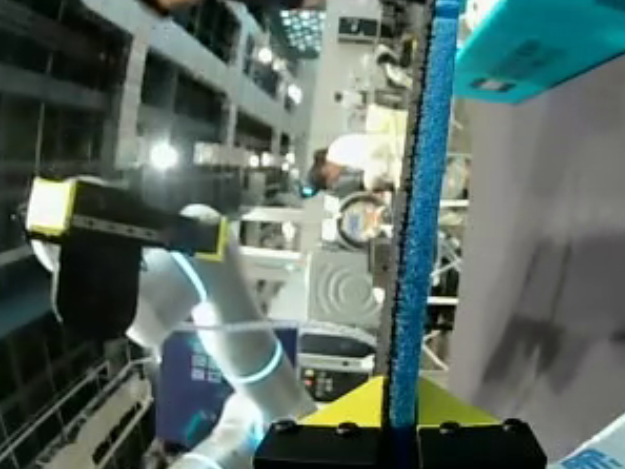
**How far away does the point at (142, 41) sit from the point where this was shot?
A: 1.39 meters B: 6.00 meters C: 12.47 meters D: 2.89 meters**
B

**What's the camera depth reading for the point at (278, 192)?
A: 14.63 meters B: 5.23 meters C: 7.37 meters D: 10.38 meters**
C

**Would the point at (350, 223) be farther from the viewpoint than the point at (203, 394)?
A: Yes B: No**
A

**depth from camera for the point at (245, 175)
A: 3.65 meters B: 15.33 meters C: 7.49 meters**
C

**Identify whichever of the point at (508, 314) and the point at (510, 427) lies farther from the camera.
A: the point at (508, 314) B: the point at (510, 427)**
A

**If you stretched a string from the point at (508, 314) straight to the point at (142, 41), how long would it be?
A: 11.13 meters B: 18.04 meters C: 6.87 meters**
C

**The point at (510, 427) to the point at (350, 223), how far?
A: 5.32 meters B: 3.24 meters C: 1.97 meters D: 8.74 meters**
B

